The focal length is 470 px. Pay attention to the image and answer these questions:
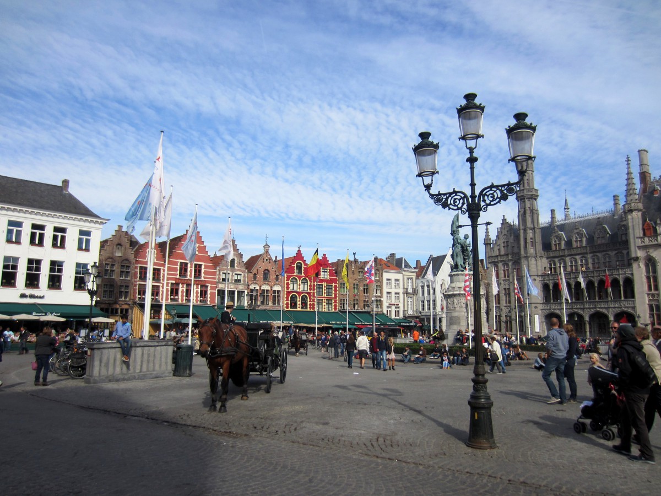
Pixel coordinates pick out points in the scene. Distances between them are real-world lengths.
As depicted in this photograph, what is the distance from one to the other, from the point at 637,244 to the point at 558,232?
1223 centimetres

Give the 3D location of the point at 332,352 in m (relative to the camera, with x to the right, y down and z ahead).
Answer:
(0.19, 8.02, 35.97)

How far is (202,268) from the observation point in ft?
178

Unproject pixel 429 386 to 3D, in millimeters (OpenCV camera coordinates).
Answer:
(3208, 4452, 15109)

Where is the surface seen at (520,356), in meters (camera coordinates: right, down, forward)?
(10.99, 6.30, 27.12)

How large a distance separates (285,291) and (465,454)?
179ft

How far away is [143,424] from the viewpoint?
8.94 meters

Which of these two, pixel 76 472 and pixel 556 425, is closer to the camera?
pixel 76 472

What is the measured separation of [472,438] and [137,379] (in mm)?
11510

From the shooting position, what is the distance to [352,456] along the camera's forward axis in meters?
6.96

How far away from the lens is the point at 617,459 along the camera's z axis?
678 centimetres

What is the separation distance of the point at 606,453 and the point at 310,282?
185ft

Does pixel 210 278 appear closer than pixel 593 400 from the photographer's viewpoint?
No

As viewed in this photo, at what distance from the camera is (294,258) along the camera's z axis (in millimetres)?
62531

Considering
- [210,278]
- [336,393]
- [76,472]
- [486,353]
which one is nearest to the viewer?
[76,472]

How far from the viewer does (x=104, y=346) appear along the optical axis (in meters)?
14.4

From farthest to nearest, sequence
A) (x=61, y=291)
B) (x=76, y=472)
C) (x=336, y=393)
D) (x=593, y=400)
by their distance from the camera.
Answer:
(x=61, y=291) > (x=336, y=393) > (x=593, y=400) > (x=76, y=472)

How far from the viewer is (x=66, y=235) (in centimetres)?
4238

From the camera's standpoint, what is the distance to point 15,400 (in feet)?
37.5

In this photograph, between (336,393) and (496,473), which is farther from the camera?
(336,393)

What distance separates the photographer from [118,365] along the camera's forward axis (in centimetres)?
1470

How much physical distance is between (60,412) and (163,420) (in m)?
2.56

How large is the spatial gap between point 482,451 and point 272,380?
9527mm
